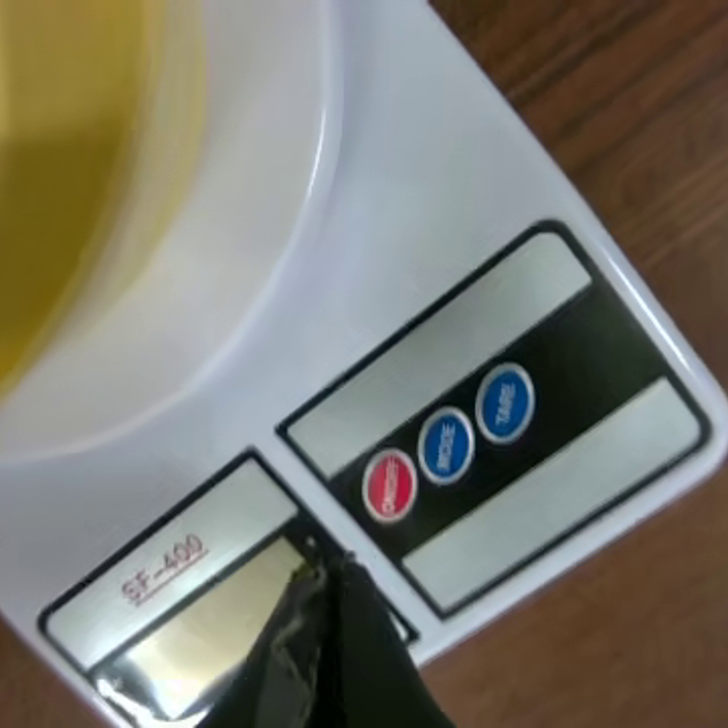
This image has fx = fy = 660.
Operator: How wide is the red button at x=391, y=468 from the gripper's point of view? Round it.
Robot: 1 cm.
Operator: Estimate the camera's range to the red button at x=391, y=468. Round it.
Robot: 13 cm.
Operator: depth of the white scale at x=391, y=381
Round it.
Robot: 13 cm.
